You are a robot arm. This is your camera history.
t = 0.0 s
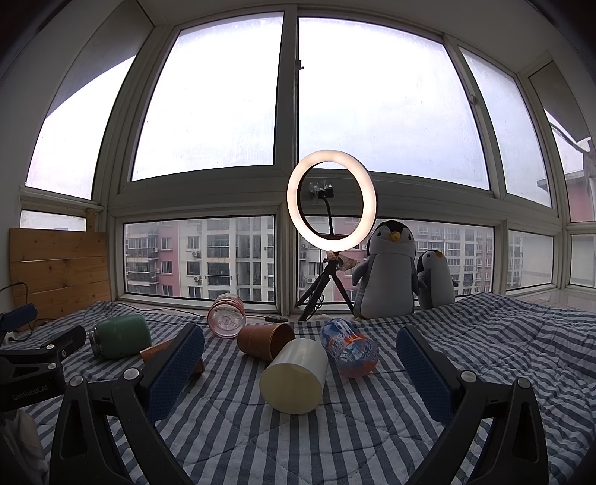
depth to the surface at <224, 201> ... 674 millimeters
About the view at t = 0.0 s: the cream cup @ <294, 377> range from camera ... 230 millimeters
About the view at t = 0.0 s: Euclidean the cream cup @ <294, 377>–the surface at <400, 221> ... 661 millimeters
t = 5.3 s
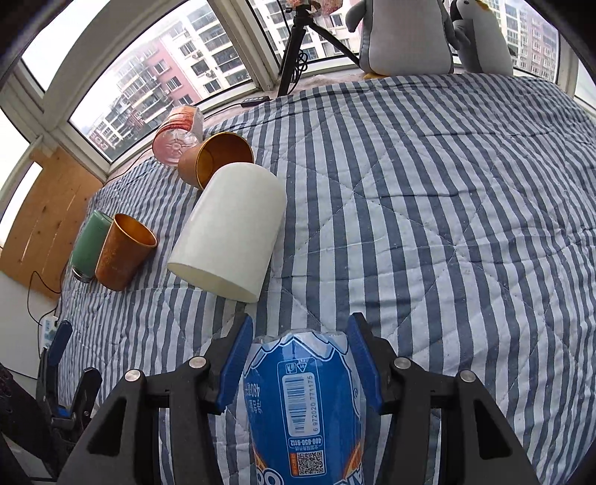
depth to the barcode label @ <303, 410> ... 82 millimeters
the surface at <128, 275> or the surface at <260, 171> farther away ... The surface at <128, 275>
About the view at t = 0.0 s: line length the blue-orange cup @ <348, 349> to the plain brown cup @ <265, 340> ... 131 millimeters
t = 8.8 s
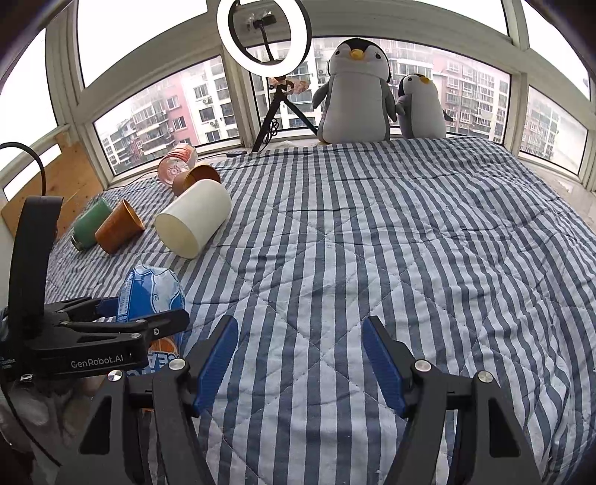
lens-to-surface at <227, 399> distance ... 155 millimeters
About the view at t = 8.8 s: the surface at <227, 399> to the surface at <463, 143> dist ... 616 millimeters
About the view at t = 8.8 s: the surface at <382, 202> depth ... 308 millimeters
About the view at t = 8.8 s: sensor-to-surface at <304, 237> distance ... 276 millimeters
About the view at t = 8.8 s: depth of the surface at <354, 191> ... 338 millimeters
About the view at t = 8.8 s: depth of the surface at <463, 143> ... 377 millimeters
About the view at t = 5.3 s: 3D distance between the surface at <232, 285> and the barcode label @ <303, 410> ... 86 millimeters
